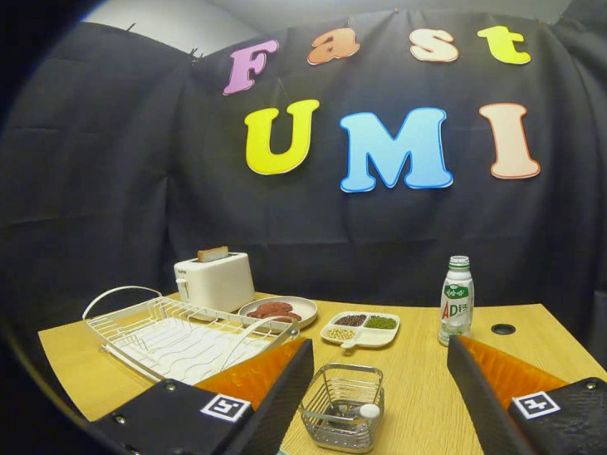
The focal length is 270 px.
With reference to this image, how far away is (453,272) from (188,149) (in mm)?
1133

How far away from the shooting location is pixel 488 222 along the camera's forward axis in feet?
2.10

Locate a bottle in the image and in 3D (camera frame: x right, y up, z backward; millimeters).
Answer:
(457, 301), at (250, -145, -383)

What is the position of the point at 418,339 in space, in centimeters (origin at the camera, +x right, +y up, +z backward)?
(20.9, -25.2, -45.1)

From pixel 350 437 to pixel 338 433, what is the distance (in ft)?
0.04

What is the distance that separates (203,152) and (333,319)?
899mm

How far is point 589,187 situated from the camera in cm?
45.2

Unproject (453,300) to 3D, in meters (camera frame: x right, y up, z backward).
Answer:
(0.244, -0.144, -0.387)

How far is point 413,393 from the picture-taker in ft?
0.94

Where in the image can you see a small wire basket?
[345,408]

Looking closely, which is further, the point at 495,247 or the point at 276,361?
the point at 495,247

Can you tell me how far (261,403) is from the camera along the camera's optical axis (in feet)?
0.26

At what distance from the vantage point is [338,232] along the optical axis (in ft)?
2.78

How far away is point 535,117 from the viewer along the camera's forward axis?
0.56m

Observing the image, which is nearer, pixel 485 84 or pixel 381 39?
pixel 485 84

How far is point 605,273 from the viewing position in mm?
377

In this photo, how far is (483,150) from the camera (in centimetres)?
64.6

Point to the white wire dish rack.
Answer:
(181, 338)

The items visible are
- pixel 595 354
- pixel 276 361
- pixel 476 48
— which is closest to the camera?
pixel 276 361

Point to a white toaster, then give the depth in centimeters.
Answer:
(216,281), 65.5 centimeters

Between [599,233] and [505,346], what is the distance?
54.7 centimetres
